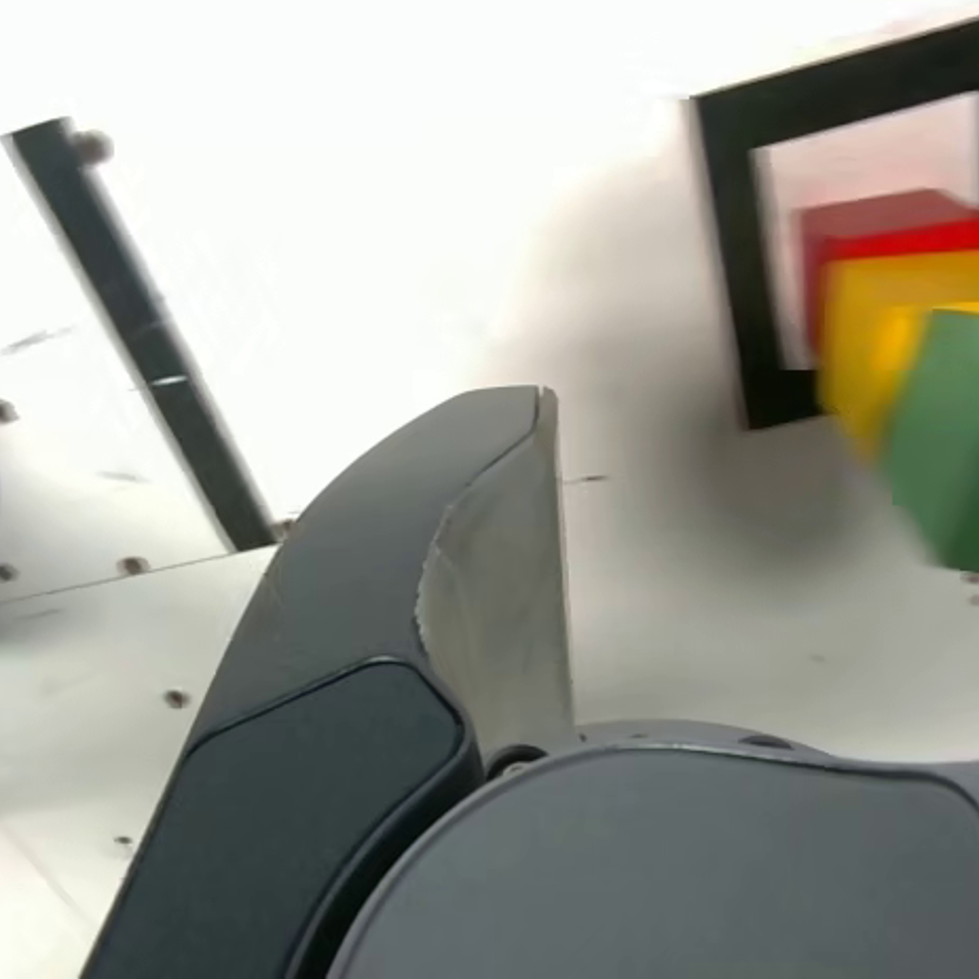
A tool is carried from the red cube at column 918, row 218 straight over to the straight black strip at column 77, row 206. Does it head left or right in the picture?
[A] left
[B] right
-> [A]
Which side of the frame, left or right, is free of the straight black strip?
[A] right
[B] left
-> [A]
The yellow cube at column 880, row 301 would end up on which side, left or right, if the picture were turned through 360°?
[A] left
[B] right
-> [B]
